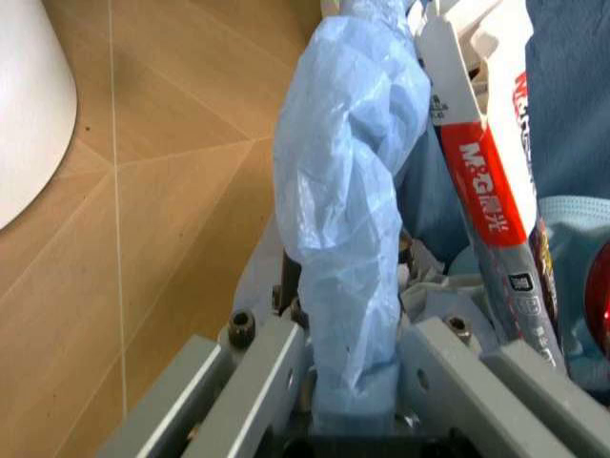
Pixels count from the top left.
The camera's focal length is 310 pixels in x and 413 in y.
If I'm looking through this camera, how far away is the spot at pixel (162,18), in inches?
Estimated at 21.4 inches.
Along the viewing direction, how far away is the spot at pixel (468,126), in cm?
It's about 9.1 centimeters away.
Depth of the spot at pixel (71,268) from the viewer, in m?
0.378 meters from the camera.
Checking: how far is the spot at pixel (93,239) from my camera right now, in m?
Approximately 0.395 meters.
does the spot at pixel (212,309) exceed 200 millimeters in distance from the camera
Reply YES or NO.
YES.
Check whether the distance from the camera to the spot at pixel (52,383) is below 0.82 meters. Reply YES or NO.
YES.
